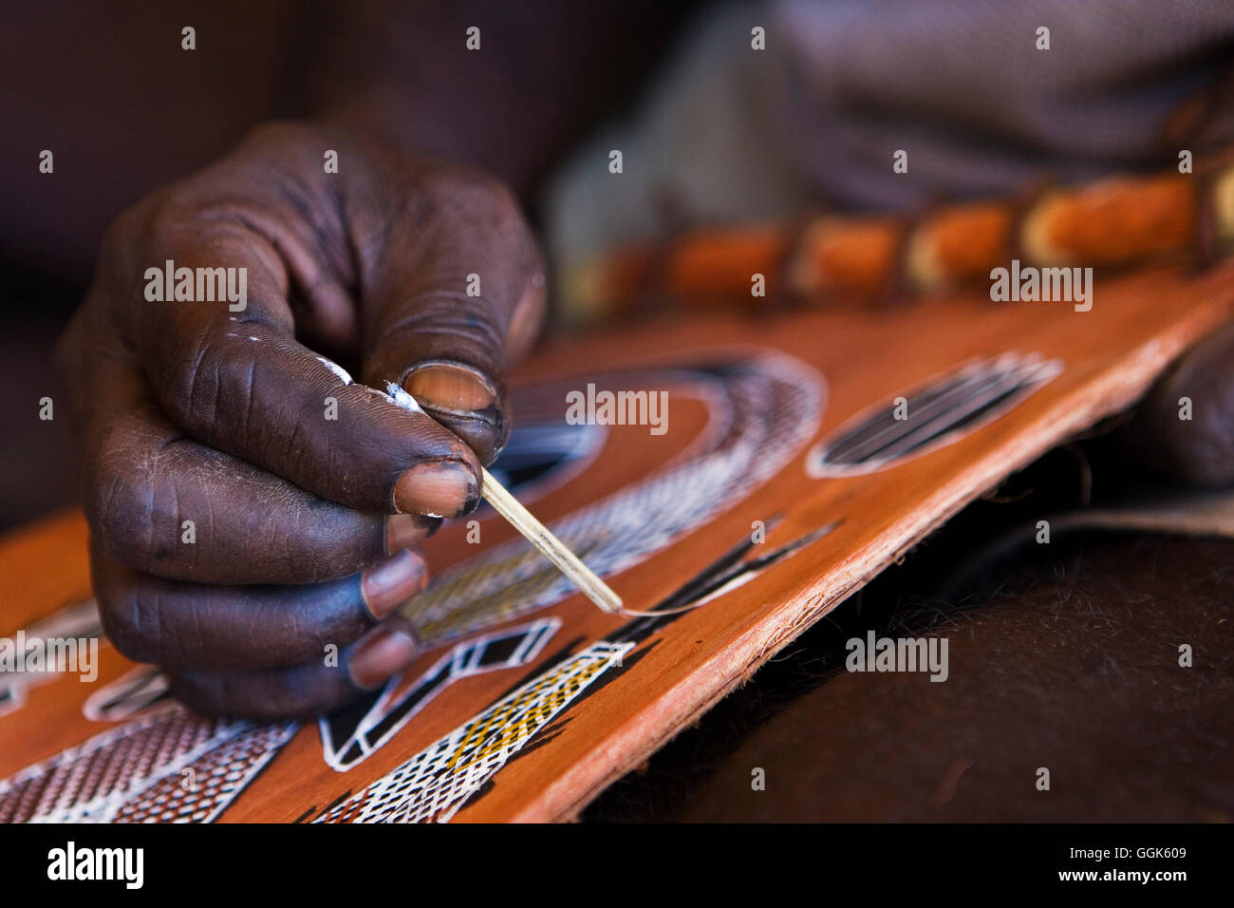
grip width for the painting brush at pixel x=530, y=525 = 3 mm
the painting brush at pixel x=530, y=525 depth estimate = 241 mm
